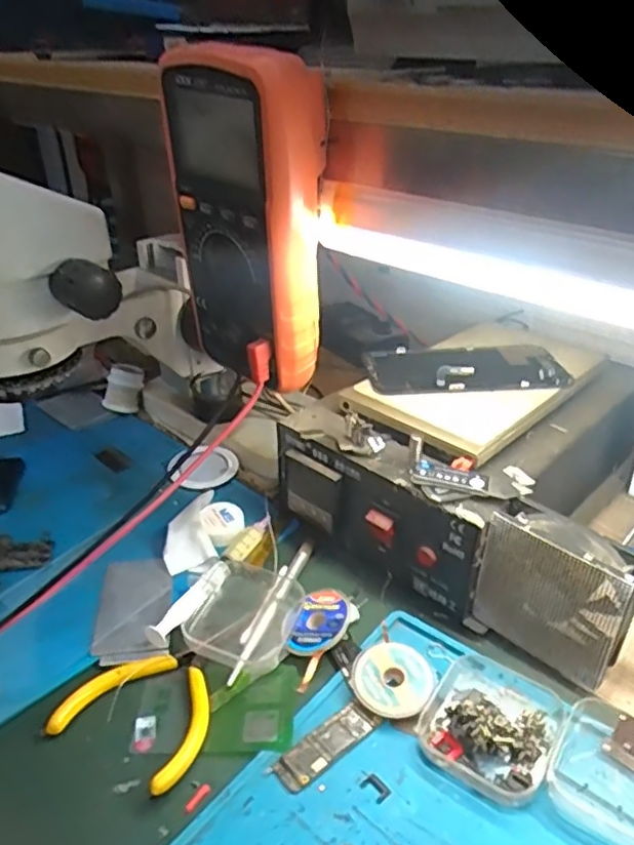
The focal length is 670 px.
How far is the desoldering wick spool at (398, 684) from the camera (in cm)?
36.8
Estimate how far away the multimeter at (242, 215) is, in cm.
37.0
